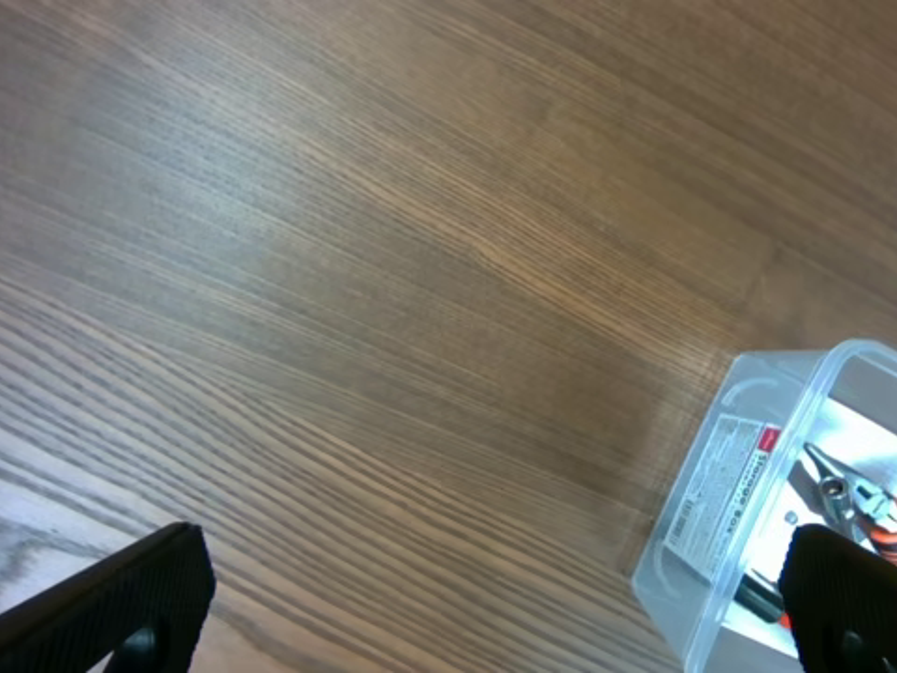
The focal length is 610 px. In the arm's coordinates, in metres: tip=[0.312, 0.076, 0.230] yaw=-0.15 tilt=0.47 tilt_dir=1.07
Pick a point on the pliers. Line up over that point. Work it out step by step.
Pliers: pixel (888, 511)
Spot straight below the gripper: (424, 390)
Error right in the image ≈ 0.299 m
Error up in the image ≈ -0.083 m
Image right, in the arm's axes = (cos(yaw), sin(yaw)) = (cos(-0.15), sin(-0.15)) = (0.989, -0.149)
Image up, in the arm's axes = (-sin(yaw), cos(yaw)) = (0.149, 0.989)
Move = error right · image right + error up · image up = 0.299 · (0.989, -0.149) + (-0.083) · (0.149, 0.989) = (0.283, -0.127) m
Goal = tip + move = (0.312, 0.076) + (0.283, -0.127) = (0.595, -0.051) m
Distance to move = √(0.283² + (-0.127)²) = 0.310 m
Lined up already (within 0.02 m)? 0.310 ≥ 0.02, so no
